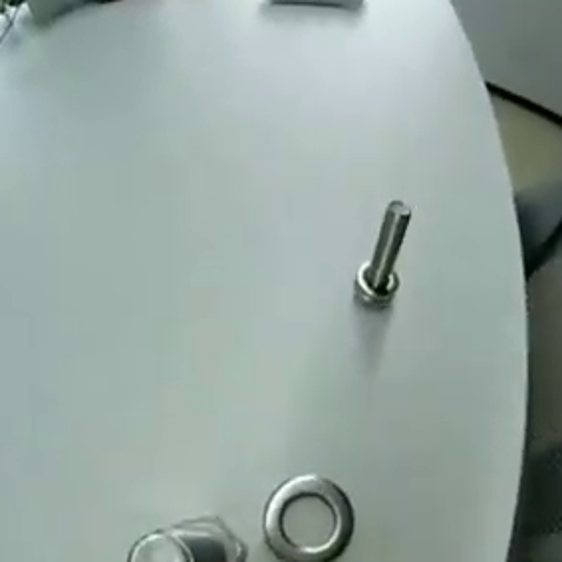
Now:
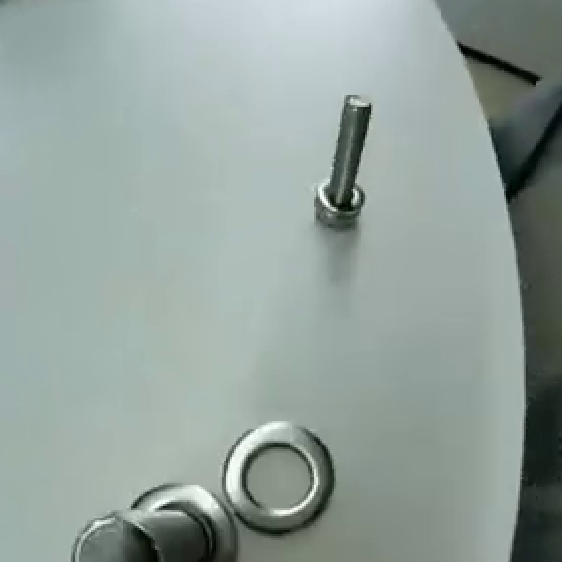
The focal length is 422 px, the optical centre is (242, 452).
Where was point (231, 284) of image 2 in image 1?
[279, 353]
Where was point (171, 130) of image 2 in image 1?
[229, 195]
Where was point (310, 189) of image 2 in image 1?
[351, 270]
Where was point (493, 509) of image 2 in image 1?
[485, 557]
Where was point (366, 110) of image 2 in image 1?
[406, 217]
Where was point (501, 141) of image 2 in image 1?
[525, 219]
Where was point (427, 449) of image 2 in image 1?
[433, 505]
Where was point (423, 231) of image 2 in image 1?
[447, 310]
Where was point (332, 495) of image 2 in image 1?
[351, 539]
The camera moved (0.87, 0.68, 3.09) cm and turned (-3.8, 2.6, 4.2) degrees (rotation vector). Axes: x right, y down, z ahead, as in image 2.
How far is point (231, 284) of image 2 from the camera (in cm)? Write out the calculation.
Match in image 1: (279, 353)
Lens distortion: too large to triangulate
Depth ≈ 15.7 cm
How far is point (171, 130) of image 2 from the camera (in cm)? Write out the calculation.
Match in image 1: (229, 195)
Lens distortion: too large to triangulate
Depth ≈ 17.3 cm
